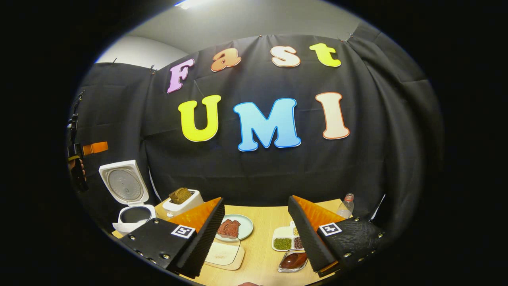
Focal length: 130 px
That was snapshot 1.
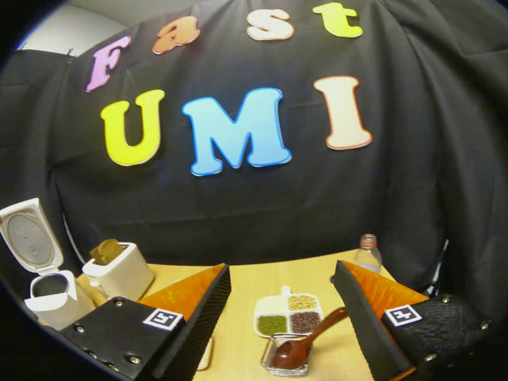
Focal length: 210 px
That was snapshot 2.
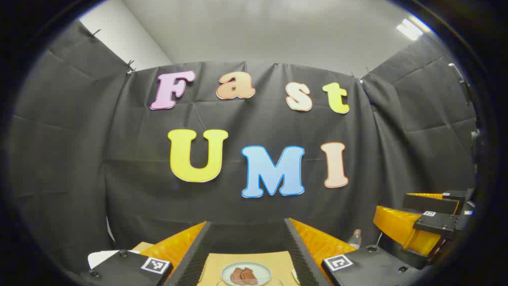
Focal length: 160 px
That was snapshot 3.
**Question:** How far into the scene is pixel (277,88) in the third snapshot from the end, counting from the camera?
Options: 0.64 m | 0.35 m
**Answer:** 0.64 m

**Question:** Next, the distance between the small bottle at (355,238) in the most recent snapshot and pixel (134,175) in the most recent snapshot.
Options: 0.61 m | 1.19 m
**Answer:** 1.19 m

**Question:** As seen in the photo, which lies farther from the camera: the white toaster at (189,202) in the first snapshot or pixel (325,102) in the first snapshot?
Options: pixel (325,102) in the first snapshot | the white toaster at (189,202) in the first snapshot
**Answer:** pixel (325,102) in the first snapshot

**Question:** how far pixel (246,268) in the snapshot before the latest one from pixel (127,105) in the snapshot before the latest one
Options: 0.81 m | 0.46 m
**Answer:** 0.81 m

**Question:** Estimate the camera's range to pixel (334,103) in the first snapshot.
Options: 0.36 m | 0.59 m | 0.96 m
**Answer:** 0.59 m

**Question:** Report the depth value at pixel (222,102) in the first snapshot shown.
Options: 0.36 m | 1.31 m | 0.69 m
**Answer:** 0.69 m

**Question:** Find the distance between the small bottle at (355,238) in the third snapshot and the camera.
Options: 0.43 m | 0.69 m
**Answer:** 0.43 m

